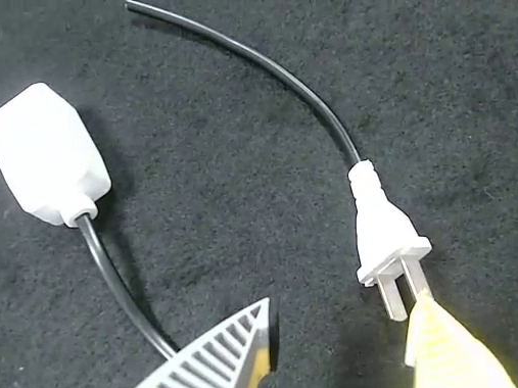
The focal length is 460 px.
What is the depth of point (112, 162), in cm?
18.6
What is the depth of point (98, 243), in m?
0.164
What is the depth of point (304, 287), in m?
0.158
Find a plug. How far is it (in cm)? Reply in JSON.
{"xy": [49, 160], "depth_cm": 16.5}
